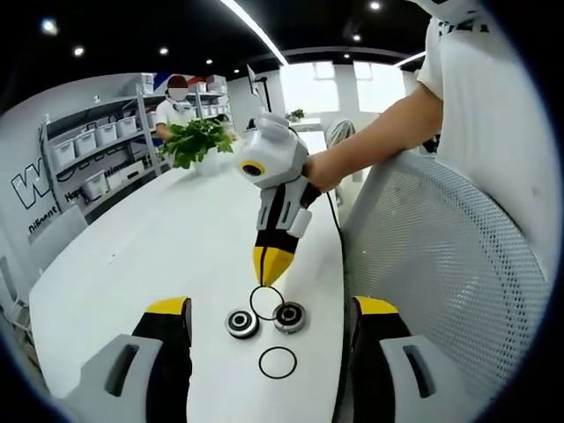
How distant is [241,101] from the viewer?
15.936 feet

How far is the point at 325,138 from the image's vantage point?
1335 mm

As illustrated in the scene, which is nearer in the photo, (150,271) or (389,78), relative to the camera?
(150,271)

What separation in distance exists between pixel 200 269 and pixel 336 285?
0.24 m

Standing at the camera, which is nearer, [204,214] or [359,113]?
[204,214]

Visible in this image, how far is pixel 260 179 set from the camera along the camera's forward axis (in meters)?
0.23

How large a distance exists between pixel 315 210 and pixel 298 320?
0.958ft

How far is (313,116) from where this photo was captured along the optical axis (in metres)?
4.94

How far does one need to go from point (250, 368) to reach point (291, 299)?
0.12 meters

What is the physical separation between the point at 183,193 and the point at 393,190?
0.75 m

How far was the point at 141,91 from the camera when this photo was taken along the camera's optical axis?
1644 millimetres

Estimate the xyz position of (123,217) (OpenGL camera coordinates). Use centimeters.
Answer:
(-70.1, -0.6, -62.8)

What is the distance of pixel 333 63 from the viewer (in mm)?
3988

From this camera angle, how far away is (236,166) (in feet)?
0.71

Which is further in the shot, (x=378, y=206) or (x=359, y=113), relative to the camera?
(x=359, y=113)

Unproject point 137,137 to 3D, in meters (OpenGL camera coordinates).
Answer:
(-1.986, 1.110, -1.892)

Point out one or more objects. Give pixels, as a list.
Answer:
- loose ring (278, 361)

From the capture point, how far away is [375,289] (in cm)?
22.1
